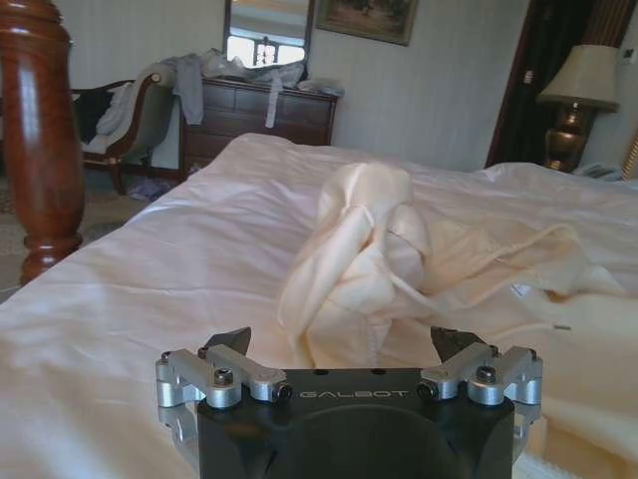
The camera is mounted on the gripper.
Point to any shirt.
(354, 270)

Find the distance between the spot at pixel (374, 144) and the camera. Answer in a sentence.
The range from the camera to the spot at pixel (374, 144) is 363cm.

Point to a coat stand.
I can't spot any coat stand.

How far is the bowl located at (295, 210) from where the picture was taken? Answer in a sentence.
I don't see a bowl.

